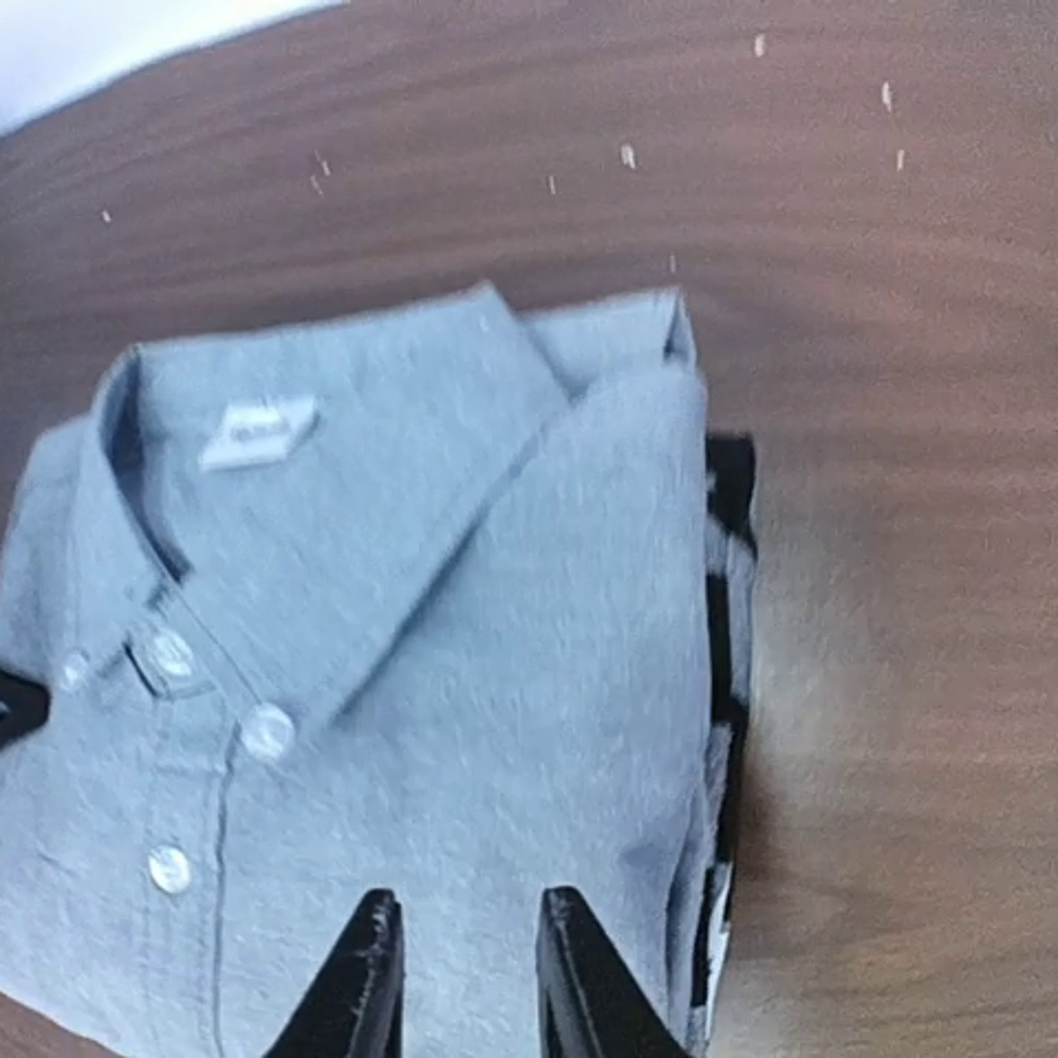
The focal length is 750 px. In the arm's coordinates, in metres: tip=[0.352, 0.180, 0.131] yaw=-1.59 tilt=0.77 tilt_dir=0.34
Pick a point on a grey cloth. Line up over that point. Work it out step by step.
Grey cloth: at (347, 704)
Where the gripper would land: (552, 869)
Offset right in the image ≈ -0.048 m
Offset up in the image ≈ 0.035 m
Image right, in the arm's axes = (cos(yaw), sin(yaw)) = (cos(-1.59), sin(-1.59)) = (-0.019, -1.000)
Image up, in the arm's axes = (-sin(yaw), cos(yaw)) = (1.000, -0.019)
Move = offset right · image right + offset up · image up = -0.048 · (-0.019, -1.000) + 0.035 · (1.000, -0.019) = (0.036, 0.047) m
New position = tip + move = (0.352, 0.180) + (0.036, 0.047) = (0.388, 0.227) m
Length of the move = √(0.036² + 0.047²) = 0.059 m
Lined up to begin with (within 0.02 m)? 0.059 ≥ 0.02, so no
